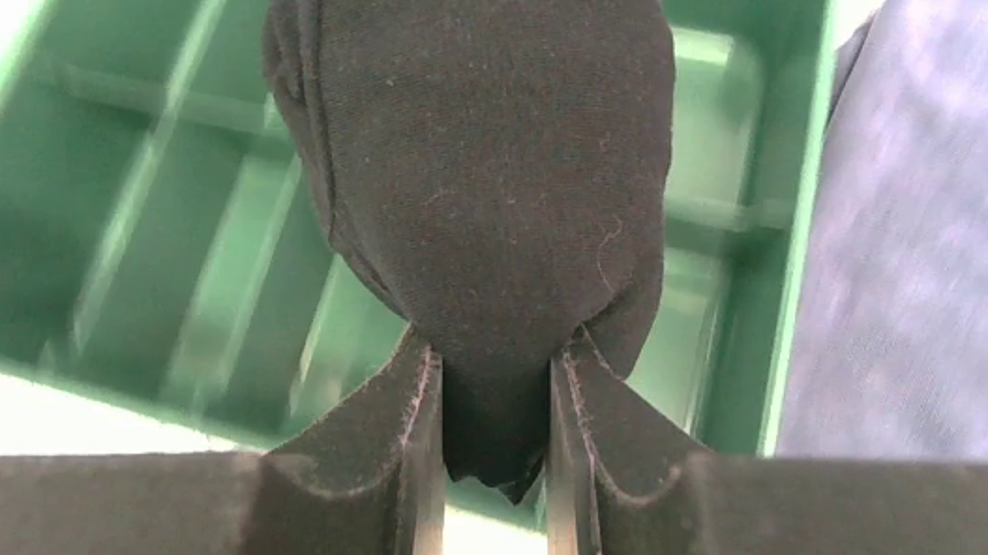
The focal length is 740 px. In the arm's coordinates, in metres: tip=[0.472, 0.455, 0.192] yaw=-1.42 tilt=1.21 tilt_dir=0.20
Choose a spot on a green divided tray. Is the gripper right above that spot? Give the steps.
Green divided tray: pixel (130, 254)
Spot straight below the gripper: (501, 327)
Gap right in the image ≈ -0.156 m
Gap up in the image ≈ 0.051 m
Image right, in the arm's axes = (cos(yaw), sin(yaw)) = (cos(-1.42), sin(-1.42)) = (0.150, -0.989)
Image up, in the arm's axes = (-sin(yaw), cos(yaw)) = (0.989, 0.150)
Move = gap right × image right + gap up × image up = -0.156 × (0.150, -0.989) + 0.051 × (0.989, 0.150) = (0.027, 0.162) m
Target = tip + move = (0.472, 0.455) + (0.027, 0.162) = (0.499, 0.617) m
Length of the move = √(0.027² + 0.162²) = 0.164 m
Lined up (within 0.02 m)? 0.164 ≥ 0.02, so no
